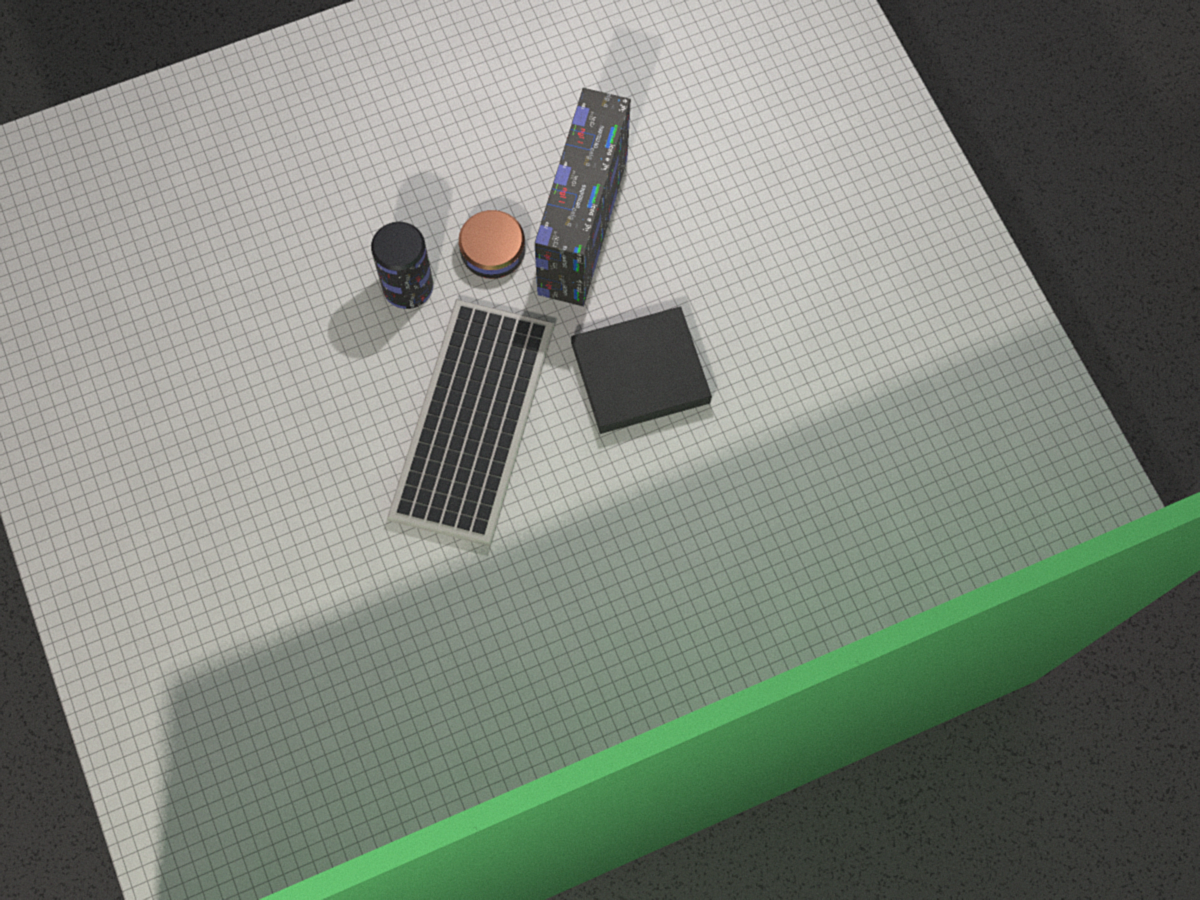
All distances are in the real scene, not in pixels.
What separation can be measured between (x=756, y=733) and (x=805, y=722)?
12.1cm

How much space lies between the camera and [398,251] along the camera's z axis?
190.7cm

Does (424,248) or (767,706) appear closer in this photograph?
(767,706)

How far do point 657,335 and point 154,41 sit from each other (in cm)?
154.5

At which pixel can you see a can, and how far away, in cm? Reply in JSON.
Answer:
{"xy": [402, 264], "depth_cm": 190.1}

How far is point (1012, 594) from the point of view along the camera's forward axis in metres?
1.374

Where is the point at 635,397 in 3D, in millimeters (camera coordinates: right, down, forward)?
(44, -65, 1951)

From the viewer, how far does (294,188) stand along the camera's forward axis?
81.46 inches

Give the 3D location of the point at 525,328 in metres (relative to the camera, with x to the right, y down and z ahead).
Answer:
(-0.094, -0.153, 1.990)

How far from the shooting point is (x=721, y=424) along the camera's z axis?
1.969m

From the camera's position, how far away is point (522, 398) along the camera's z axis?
6.428 feet

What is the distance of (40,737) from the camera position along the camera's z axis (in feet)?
8.533

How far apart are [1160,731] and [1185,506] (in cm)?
135.8

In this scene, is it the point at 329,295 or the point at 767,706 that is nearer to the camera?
the point at 767,706

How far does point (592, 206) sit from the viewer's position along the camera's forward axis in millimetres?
1897

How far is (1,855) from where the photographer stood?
8.331 feet

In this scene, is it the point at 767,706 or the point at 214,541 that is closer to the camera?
the point at 767,706

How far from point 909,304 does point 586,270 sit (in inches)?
16.70
